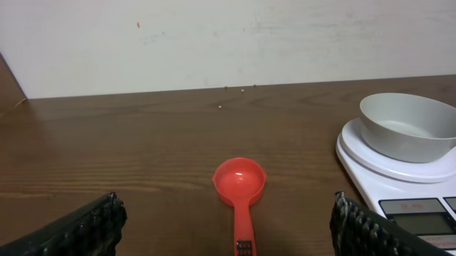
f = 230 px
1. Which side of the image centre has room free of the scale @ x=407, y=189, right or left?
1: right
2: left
2
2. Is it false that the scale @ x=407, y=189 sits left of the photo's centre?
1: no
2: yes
2
